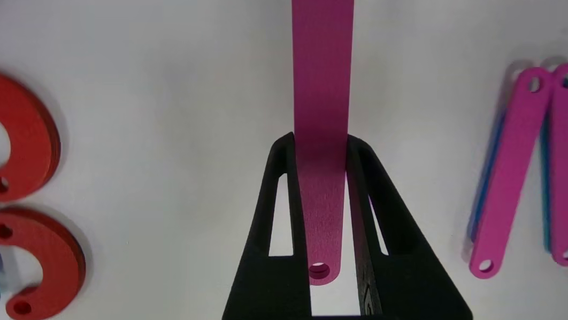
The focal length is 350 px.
Who is nearer to the camera, the spot at (558, 289) or the spot at (174, 160)? Return JSON. -> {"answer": "spot at (174, 160)"}
Distance of the spot at (164, 27) relative to the spot at (146, 303) in cm? Roughly is fine. Return JSON. -> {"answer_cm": 17}
What distance separates the spot at (274, 224) from the camera in cm? Roughly is fine. Return JSON. -> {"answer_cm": 21}
What is the distance between the camera and the spot at (48, 39) in cm? Roughly is fine. Return JSON. -> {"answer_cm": 18}
Which is the more faraway one, the spot at (502, 299) or the spot at (164, 27)? Return JSON. -> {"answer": "spot at (502, 299)"}
What depth would a depth sensor at the camera report for the spot at (146, 303) in cm? Roughly is fine. Return JSON. -> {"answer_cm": 22}
